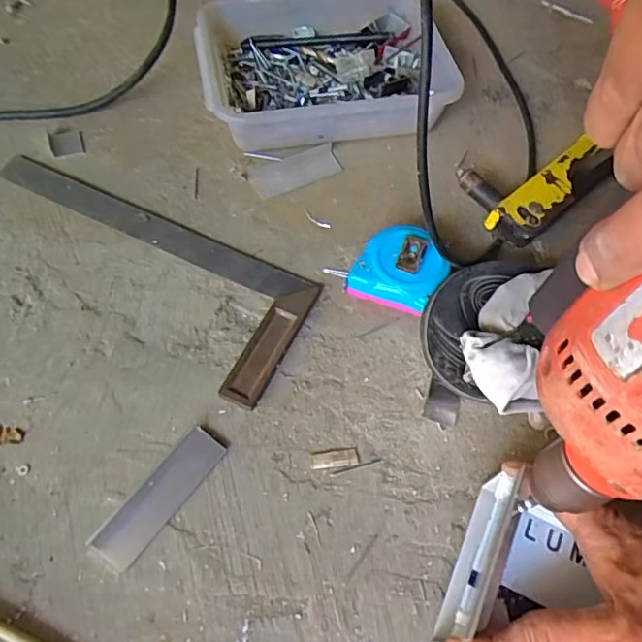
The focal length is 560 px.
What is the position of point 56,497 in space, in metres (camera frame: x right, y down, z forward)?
(-0.170, 0.113, 0.359)

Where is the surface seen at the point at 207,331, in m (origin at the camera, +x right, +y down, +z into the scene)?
(-0.086, 0.008, 0.422)

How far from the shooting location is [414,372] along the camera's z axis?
41.2 cm

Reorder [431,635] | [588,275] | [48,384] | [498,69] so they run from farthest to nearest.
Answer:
[498,69] → [48,384] → [431,635] → [588,275]

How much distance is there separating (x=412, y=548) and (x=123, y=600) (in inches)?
7.04

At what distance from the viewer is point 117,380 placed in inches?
15.65

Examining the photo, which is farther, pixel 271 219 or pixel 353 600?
pixel 271 219

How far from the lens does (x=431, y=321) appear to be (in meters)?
0.387

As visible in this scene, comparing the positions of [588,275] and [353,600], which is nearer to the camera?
[588,275]

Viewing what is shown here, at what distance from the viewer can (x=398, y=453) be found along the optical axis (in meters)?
0.385

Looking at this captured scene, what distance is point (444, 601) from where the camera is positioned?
1.108 feet

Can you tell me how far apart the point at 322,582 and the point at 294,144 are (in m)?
0.363

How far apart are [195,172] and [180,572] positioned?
328mm

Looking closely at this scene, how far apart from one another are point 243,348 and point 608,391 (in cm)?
27.6

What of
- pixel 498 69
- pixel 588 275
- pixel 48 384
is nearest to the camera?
pixel 588 275

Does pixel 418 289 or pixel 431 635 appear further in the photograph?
pixel 418 289

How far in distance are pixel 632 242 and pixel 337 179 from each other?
1.206ft

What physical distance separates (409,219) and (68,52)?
0.387 metres

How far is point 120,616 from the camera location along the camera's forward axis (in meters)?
0.329

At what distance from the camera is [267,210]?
0.480 metres

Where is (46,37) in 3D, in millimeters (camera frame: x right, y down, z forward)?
(-278, -287, 565)

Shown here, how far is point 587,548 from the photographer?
0.962 ft

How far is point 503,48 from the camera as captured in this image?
623 millimetres
